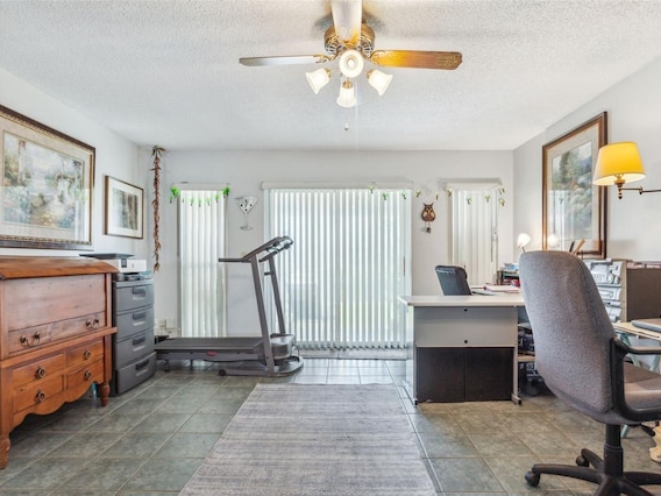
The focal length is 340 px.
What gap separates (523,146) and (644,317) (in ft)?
8.32

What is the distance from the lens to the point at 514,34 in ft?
6.53

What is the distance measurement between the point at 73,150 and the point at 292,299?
2.61 m

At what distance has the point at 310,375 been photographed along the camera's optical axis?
333 cm

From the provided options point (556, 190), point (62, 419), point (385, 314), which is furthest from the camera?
point (385, 314)

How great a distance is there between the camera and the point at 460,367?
2668 mm

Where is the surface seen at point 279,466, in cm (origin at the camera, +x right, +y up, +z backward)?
(-27, -118, -187)

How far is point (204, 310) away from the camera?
431 cm

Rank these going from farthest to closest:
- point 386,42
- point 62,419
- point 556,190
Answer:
point 556,190, point 62,419, point 386,42

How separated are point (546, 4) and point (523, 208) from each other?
2.66 metres

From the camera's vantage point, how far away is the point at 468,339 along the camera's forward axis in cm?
263

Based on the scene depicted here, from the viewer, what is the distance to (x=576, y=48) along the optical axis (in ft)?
6.88

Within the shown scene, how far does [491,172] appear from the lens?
14.0ft

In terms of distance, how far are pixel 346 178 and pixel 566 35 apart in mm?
2618

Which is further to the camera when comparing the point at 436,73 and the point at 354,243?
the point at 354,243

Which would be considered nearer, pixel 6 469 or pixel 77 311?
pixel 6 469

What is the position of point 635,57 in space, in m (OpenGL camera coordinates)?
(2.00, 1.24, -2.19)

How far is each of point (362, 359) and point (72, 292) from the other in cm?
272

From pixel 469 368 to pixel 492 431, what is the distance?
52 centimetres

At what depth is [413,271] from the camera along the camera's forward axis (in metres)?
4.28

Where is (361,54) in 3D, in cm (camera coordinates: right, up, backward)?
(17, 105, -187)

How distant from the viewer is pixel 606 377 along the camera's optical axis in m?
1.29

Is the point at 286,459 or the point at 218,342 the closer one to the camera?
the point at 286,459
